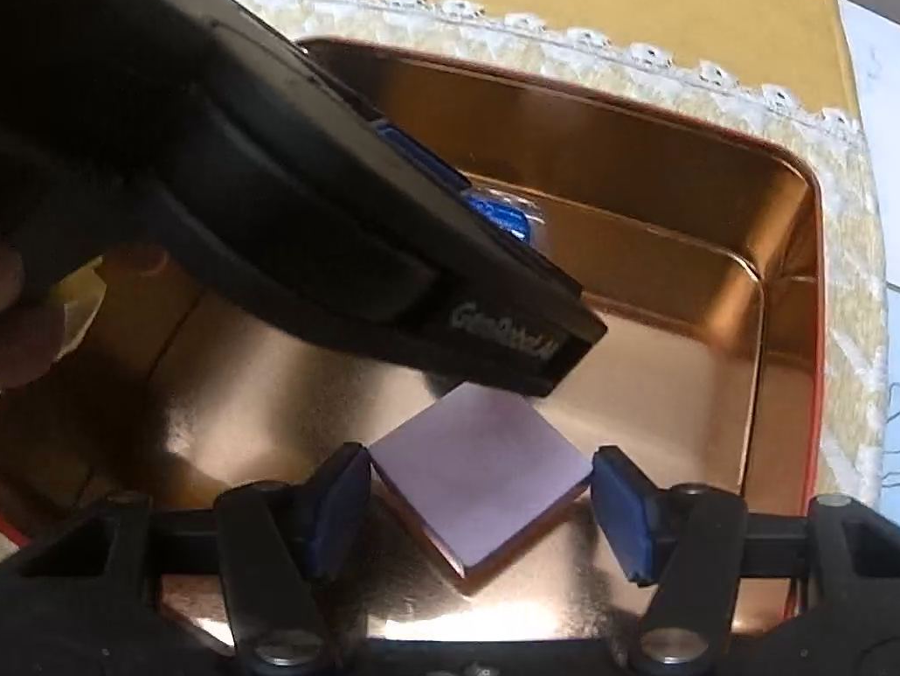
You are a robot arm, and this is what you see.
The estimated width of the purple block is 1.5 inches.
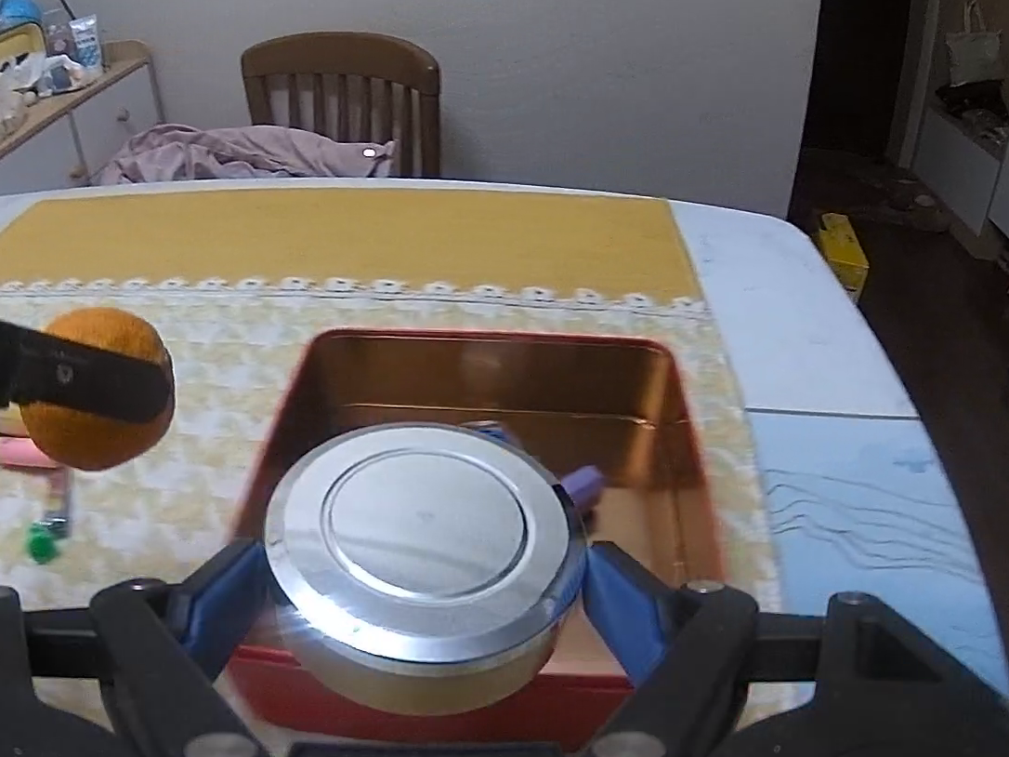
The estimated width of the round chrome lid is 2.4 inches.
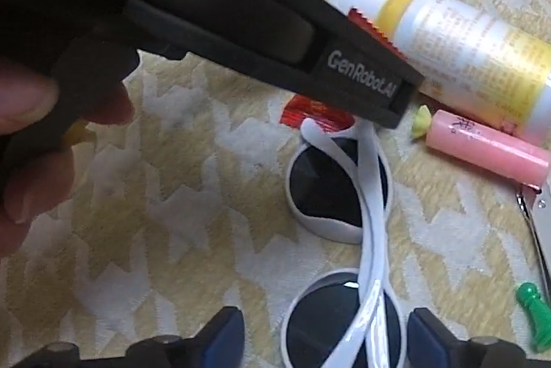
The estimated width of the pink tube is 0.7 inches.
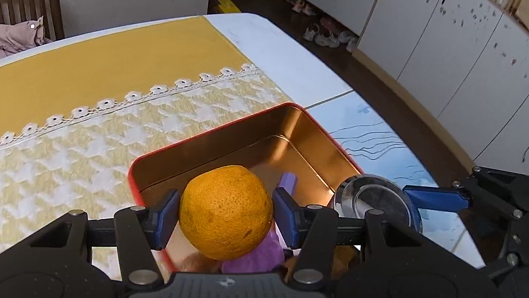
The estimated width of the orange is 1.9 inches.
